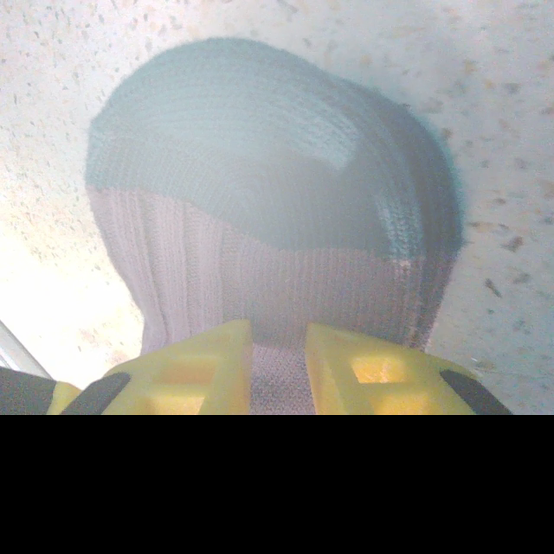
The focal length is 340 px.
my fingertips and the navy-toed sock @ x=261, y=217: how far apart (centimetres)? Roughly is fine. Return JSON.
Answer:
{"result_cm": 3}
